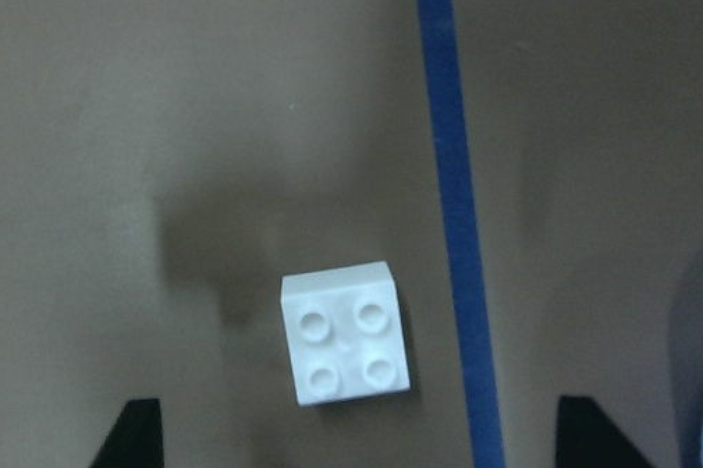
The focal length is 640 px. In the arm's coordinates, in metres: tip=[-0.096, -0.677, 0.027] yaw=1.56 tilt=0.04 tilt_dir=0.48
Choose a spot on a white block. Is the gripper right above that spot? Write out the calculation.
White block: at (341, 312)
Spot straight below the gripper: (357, 379)
Gap right in the picture ≈ -0.004 m
Gap up in the picture ≈ 0.018 m
Picture right, in the arm's axes = (cos(yaw), sin(yaw)) = (cos(1.56), sin(1.56)) = (0.011, 1.000)
Picture up, in the arm's axes = (-sin(yaw), cos(yaw)) = (-1.000, 0.011)
Move = gap right * picture right + gap up * picture up = -0.004 * (0.011, 1.000) + 0.018 * (-1.000, 0.011) = (-0.018, -0.004) m
New position = tip + move = (-0.096, -0.677) + (-0.018, -0.004) = (-0.114, -0.681) m
Distance to move = sqrt((-0.018)^2 + (-0.004)^2) = 0.018 m
Lined up (within 0.02 m)? 0.018 < 0.02, so yes
